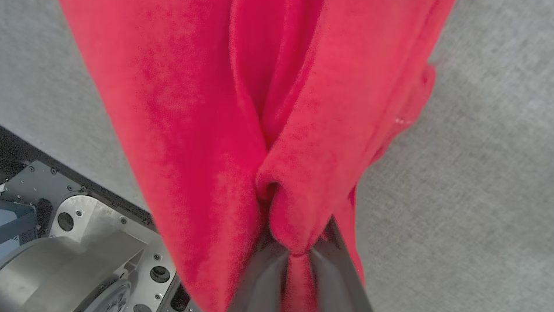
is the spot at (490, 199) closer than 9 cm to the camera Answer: No.
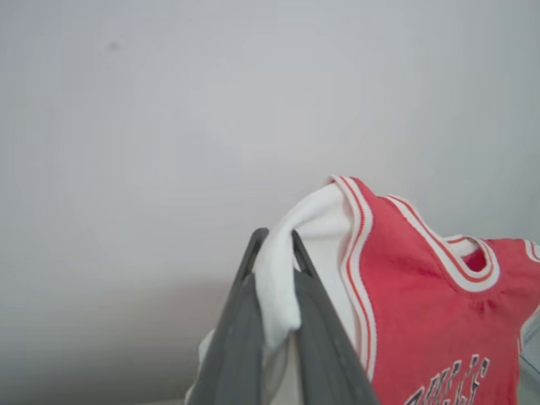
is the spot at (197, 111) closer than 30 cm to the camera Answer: Yes.
